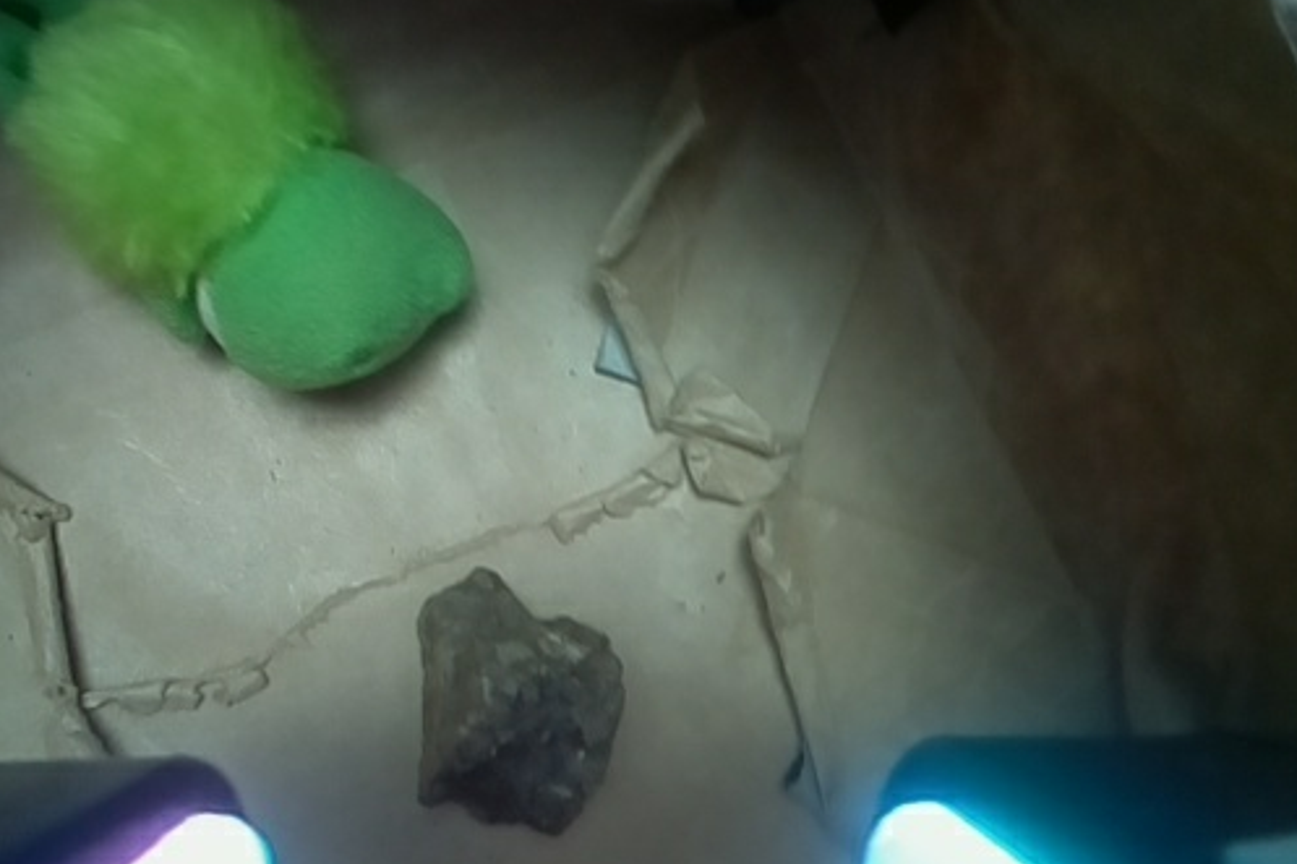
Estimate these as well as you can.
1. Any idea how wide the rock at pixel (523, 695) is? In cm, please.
2.9 cm
